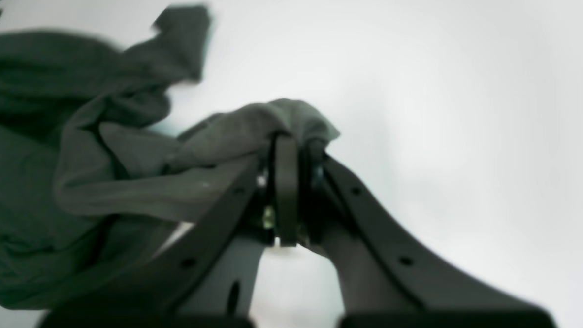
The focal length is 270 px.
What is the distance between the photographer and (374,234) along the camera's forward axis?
0.215 ft

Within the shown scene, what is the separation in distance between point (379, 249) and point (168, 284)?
45mm

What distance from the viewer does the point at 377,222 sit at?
0.229ft

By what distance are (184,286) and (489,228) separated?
28.1 centimetres

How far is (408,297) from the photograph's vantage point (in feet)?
0.162

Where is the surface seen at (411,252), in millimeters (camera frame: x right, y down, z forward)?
(27, 20, 60)

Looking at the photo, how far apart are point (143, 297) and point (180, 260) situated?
1.1 cm

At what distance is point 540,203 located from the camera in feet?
0.793

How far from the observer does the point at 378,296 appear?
60mm

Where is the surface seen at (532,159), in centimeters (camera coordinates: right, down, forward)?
(23.3, -0.5, 25.3)

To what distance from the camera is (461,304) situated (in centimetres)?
4.7

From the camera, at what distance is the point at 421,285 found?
0.168ft

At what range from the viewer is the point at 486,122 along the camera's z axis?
27.2 cm

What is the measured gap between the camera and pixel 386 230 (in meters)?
0.067

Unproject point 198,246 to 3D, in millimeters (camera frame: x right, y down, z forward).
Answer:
(-22, 19, 64)
